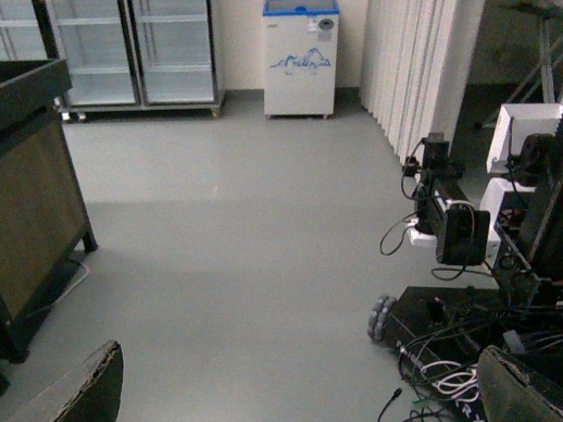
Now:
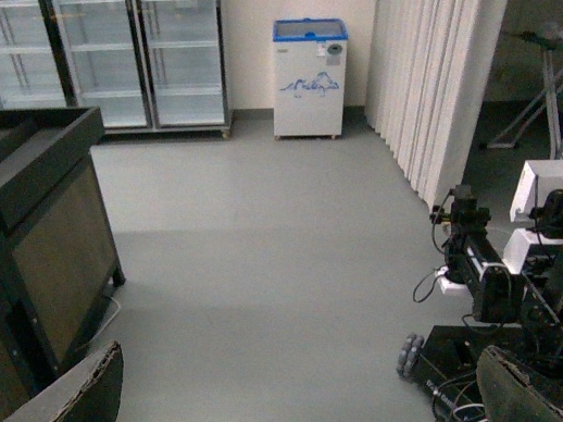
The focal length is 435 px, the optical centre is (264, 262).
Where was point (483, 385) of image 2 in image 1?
on the gripper
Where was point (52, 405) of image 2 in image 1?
on the gripper
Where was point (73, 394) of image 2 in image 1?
on the gripper
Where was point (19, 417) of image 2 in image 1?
on the gripper
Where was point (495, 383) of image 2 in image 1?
on the gripper
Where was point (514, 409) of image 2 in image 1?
on the gripper
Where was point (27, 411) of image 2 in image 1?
on the gripper
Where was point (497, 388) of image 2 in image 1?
on the gripper
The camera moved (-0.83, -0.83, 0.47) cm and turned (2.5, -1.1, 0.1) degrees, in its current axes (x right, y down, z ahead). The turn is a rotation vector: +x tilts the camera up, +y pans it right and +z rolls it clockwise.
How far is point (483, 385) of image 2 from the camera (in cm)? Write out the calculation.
Same point in image 1: it moves with the camera, so can't triangulate
Depth ~ 10.0 cm
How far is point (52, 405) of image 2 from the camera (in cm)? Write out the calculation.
Same point in image 1: it moves with the camera, so can't triangulate
Depth ~ 7.6 cm
